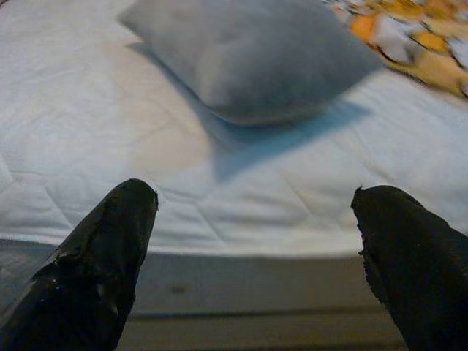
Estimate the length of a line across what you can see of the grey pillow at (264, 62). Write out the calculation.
Actual size ≈ 31.3 cm
Edge pixels: (163, 62), (379, 62)
Apparent size = 379 - 163 = 216 px
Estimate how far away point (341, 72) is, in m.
0.352
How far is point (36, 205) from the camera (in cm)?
34.8
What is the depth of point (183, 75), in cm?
41.4
